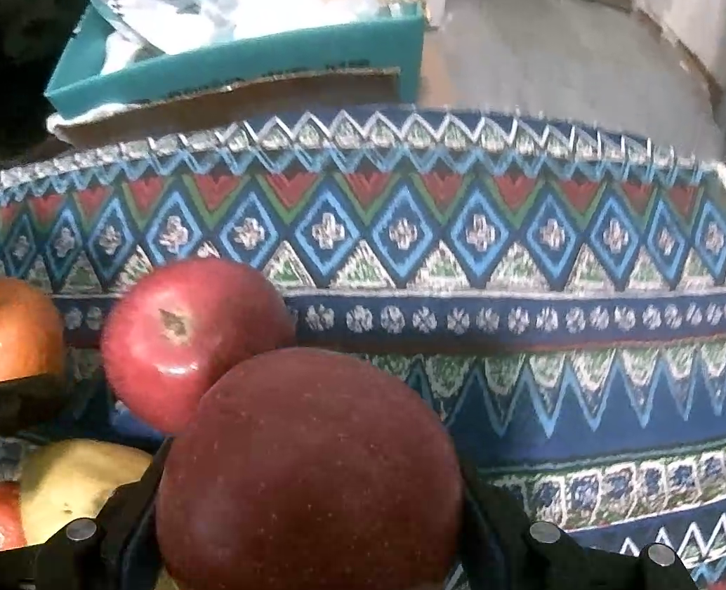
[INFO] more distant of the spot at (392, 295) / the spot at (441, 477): The spot at (392, 295).
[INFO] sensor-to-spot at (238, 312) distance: 12.9 cm.
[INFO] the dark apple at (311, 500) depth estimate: 6.4 cm.
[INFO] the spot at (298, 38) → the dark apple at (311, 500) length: 34.5 cm.
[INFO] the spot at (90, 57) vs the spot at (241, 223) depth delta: 15.9 cm.
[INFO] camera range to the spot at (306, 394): 7.5 cm.
